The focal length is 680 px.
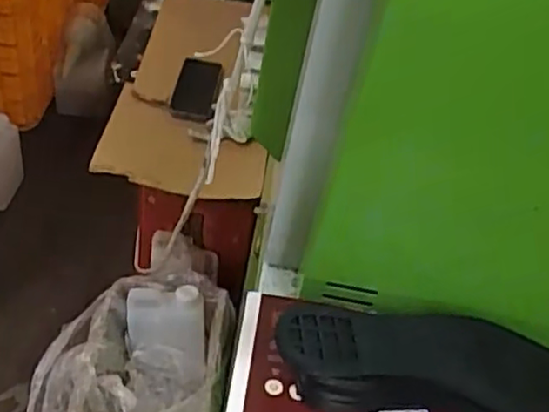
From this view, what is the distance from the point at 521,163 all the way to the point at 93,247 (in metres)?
1.354

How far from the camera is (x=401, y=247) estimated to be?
1.646ft

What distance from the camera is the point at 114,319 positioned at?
47.11 inches

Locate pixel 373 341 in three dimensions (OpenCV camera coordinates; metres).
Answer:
(0.066, 0.091, 0.468)

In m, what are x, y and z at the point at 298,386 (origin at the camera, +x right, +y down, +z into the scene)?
(0.017, 0.126, 0.482)

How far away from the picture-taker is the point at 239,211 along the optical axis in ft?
4.385

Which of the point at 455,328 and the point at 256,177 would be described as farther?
the point at 256,177

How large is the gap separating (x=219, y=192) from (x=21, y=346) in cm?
61.3

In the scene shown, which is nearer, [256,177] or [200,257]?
[256,177]

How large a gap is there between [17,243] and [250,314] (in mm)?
1297

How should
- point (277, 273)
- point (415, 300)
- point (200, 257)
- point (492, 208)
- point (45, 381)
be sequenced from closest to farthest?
point (492, 208), point (415, 300), point (277, 273), point (45, 381), point (200, 257)

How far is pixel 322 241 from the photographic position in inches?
20.38

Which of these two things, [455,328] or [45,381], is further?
[45,381]

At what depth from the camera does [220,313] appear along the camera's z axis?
1.210 metres

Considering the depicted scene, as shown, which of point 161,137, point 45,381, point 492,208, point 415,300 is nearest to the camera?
point 492,208

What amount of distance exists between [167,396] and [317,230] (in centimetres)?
74.8

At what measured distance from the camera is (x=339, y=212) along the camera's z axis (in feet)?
1.651

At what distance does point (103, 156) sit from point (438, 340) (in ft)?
2.663

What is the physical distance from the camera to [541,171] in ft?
1.441

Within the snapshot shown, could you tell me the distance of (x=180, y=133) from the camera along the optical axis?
1.279 m

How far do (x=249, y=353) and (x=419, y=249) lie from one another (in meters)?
0.144

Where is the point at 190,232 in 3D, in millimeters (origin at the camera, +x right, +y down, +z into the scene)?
(-174, 54, 1393)

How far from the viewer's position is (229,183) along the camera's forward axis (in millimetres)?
1281
